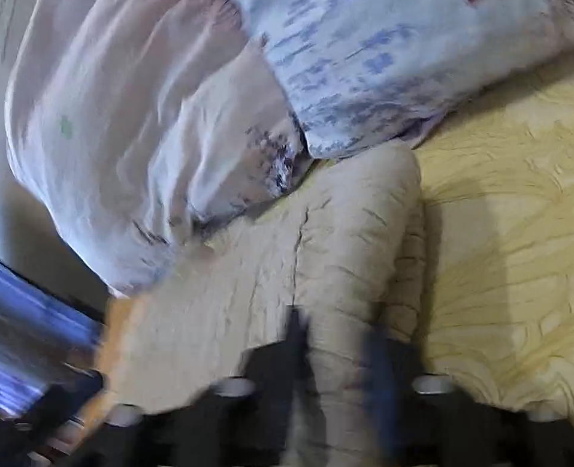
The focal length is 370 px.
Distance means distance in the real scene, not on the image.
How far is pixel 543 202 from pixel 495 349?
0.213 ft

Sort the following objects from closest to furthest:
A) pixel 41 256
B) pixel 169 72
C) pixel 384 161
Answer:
pixel 384 161
pixel 169 72
pixel 41 256

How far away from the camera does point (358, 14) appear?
17.2 cm

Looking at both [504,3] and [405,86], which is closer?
[504,3]

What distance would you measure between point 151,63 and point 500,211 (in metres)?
0.293

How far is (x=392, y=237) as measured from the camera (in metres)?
0.133

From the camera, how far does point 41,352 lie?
1732mm

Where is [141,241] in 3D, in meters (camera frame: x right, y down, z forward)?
(-0.185, 0.011, 0.442)

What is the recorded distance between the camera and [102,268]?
0.527 m

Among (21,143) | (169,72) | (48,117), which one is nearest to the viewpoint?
(169,72)

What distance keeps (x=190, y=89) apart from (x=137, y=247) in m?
0.237

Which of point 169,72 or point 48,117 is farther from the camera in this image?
point 48,117

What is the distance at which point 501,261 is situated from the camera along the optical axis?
0.425 ft

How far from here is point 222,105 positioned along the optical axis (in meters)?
0.289

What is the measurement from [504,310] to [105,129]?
365 millimetres

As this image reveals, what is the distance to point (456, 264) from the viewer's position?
0.148 metres

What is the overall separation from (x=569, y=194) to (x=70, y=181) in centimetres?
46.8

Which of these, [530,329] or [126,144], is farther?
[126,144]

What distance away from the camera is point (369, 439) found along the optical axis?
3.67 inches

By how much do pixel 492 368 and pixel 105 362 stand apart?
645mm

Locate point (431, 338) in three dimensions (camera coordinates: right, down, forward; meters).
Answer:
(0.059, 0.044, 0.141)

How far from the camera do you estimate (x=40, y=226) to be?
2.970 ft

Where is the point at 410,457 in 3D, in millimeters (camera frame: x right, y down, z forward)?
(26, 51, 69)
